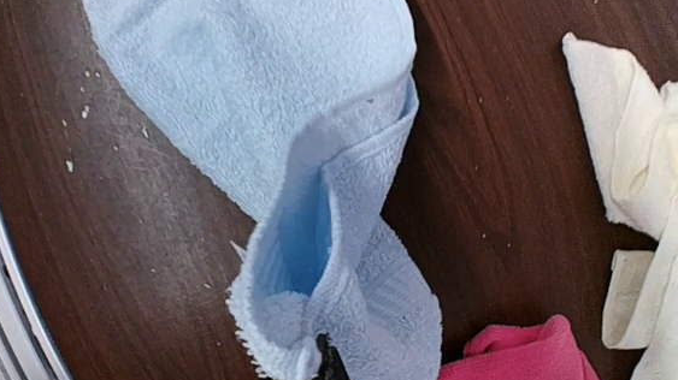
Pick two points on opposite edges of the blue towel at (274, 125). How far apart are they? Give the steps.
True size: about 12.2 cm
Edge pixels: (195, 164), (412, 59)
Size in the image = sqrt((412 - 195)^2 + (164 - 59)^2) = 241 px
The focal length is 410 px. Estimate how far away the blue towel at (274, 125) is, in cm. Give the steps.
Depth = focal length * true size / size in the image = 410 * 12.2 / 241 = 20.8 cm
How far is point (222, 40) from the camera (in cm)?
20.8
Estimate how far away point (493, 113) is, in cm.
20.1
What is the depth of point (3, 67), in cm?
21.6
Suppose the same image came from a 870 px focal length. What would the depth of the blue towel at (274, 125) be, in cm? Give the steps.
Depth = focal length * true size / size in the image = 870 * 12.2 / 241 = 44.0 cm
